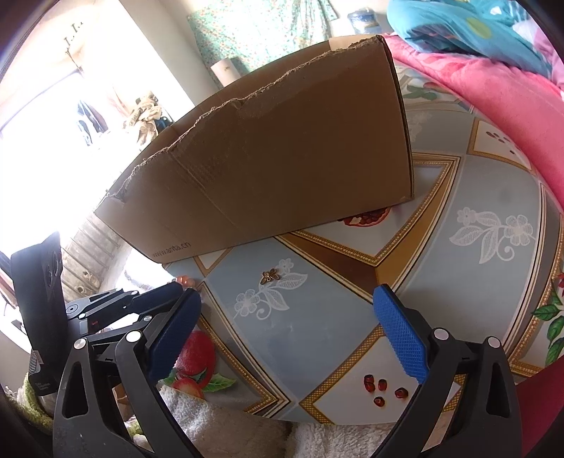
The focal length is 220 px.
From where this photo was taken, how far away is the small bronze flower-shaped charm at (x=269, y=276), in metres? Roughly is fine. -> 0.15
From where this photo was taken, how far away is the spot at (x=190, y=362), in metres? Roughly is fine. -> 0.12
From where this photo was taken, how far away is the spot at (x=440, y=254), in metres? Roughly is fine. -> 0.10
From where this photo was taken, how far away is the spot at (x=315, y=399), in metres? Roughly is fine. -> 0.09
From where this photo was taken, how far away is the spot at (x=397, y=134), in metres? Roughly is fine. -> 0.10
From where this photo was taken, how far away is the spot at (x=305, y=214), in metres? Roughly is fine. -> 0.15
